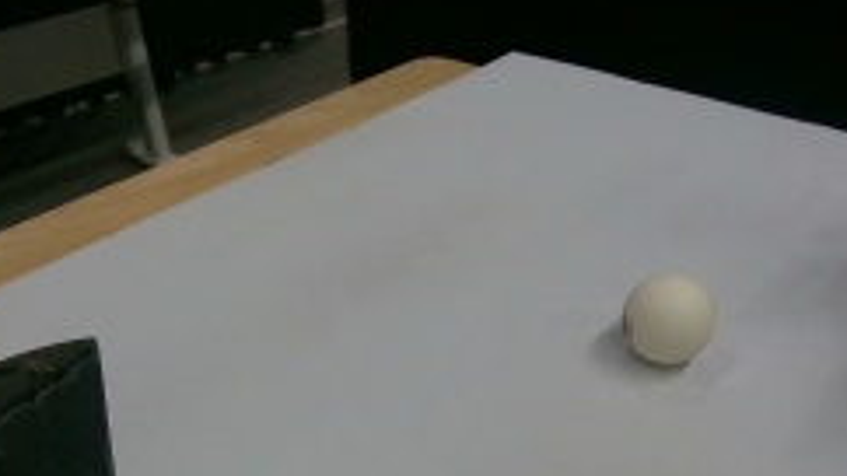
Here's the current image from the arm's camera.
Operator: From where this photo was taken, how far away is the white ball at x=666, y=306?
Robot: Roughly 32.0 cm from the viewpoint.
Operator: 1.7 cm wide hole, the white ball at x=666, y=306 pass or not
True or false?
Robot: False.
